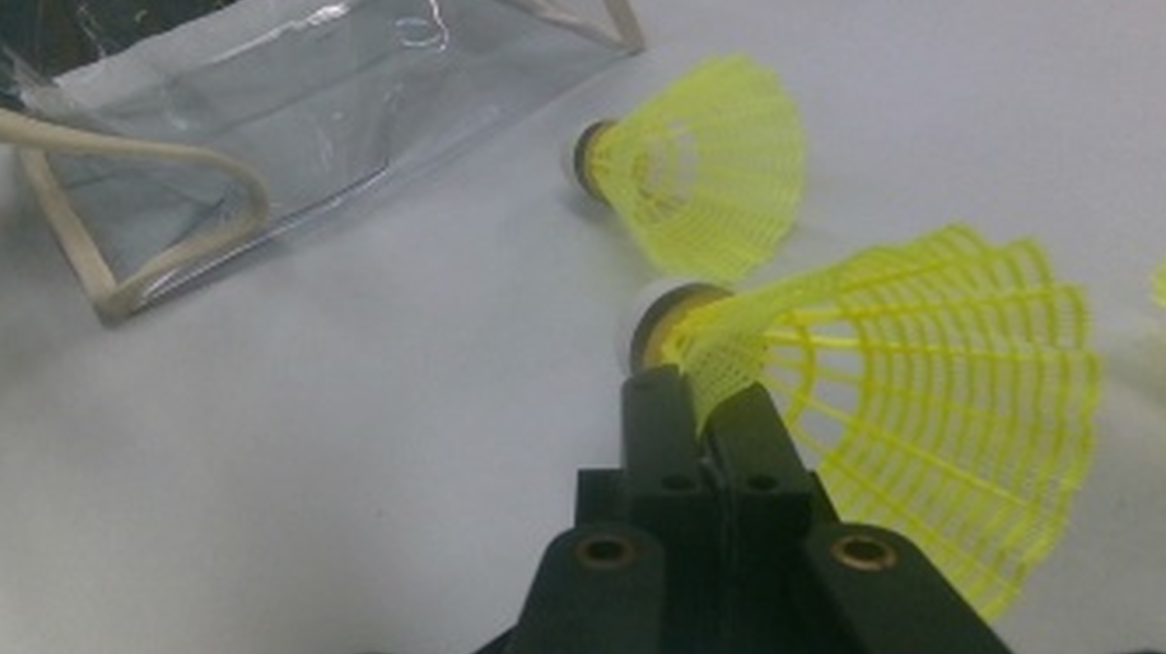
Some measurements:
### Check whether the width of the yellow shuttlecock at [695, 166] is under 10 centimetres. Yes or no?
yes

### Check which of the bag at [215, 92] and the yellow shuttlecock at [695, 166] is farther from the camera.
bag

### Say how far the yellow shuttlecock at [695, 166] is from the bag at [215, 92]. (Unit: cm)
28.3

